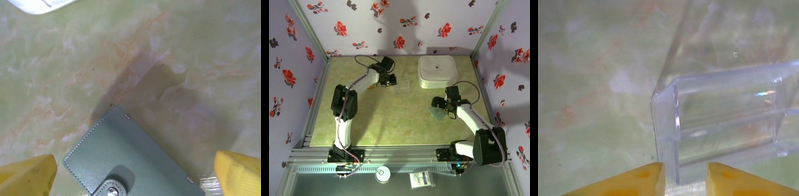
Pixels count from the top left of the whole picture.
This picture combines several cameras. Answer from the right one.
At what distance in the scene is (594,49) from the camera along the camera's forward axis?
0.520 ft

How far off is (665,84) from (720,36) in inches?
2.22

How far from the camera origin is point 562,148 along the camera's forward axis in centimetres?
16.6

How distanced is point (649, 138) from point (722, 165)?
0.323 ft

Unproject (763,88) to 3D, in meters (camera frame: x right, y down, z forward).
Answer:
(0.080, -0.008, 0.197)

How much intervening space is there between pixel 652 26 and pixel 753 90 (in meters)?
0.10

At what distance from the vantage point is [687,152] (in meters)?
0.19

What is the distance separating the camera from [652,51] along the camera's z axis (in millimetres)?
168

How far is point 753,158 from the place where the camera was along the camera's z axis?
0.21 m

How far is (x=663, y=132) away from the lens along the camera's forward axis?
0.598ft

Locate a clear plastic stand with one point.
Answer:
[744, 116]

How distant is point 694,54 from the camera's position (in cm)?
17.6

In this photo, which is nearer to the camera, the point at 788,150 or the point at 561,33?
the point at 561,33

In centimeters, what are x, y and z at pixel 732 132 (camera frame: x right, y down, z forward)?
(5.3, 2.8, 19.8)

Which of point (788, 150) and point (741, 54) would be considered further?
point (788, 150)

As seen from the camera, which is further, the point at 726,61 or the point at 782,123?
the point at 782,123

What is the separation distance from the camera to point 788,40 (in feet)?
0.64

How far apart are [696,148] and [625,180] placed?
0.397 ft
